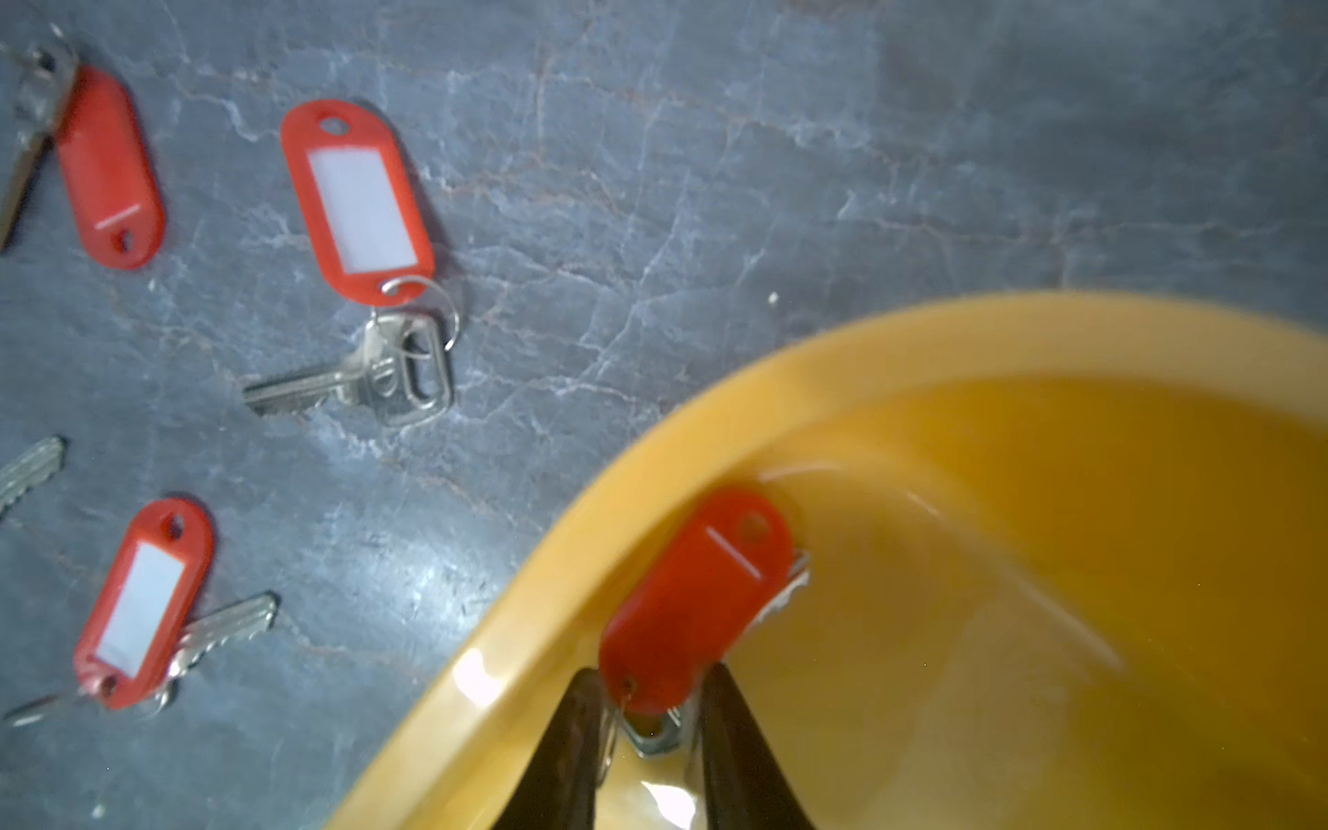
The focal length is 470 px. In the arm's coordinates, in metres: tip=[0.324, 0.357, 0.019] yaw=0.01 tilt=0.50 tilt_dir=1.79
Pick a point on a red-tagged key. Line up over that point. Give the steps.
Red-tagged key: pixel (159, 568)
Spot straight below the gripper: (653, 677)
Offset right in the picture ≈ -0.122 m
Offset up in the picture ≈ 0.014 m
Picture right, in the arm's axes = (cos(yaw), sin(yaw)) = (cos(0.01), sin(0.01)) = (1.000, 0.010)
Picture up, in the arm's axes = (-sin(yaw), cos(yaw)) = (-0.010, 1.000)
Move = offset right × picture right + offset up × picture up = -0.122 × (1.000, 0.010) + 0.014 × (-0.010, 1.000) = (-0.122, 0.013) m
Goal = tip + move = (0.324, 0.357) + (-0.122, 0.013) = (0.202, 0.370) m
Length of the move = √((-0.122)² + 0.013²) = 0.123 m
Lined up to begin with (within 0.02 m)? 0.123 ≥ 0.02, so no
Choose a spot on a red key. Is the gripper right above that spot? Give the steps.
Red key: pixel (343, 157)
Spot straight below the gripper: (653, 677)
Offset right in the picture ≈ -0.070 m
Offset up in the picture ≈ 0.104 m
Picture right, in the arm's axes = (cos(yaw), sin(yaw)) = (cos(0.01), sin(0.01)) = (1.000, 0.010)
Picture up, in the arm's axes = (-sin(yaw), cos(yaw)) = (-0.010, 1.000)
Move = offset right × picture right + offset up × picture up = -0.070 × (1.000, 0.010) + 0.104 × (-0.010, 1.000) = (-0.071, 0.103) m
Goal = tip + move = (0.324, 0.357) + (-0.071, 0.103) = (0.253, 0.460) m
Length of the move = √((-0.071)² + 0.103²) = 0.125 m
Lined up (within 0.02 m)? 0.125 ≥ 0.02, so no
